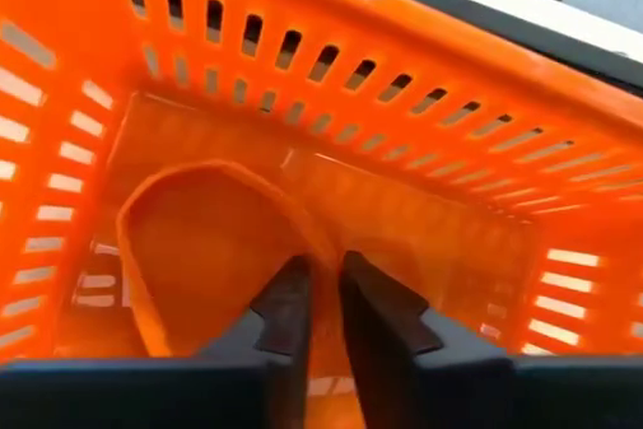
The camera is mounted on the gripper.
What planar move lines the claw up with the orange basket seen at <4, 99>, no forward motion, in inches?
left: 2.3 inches; up: 1.9 inches

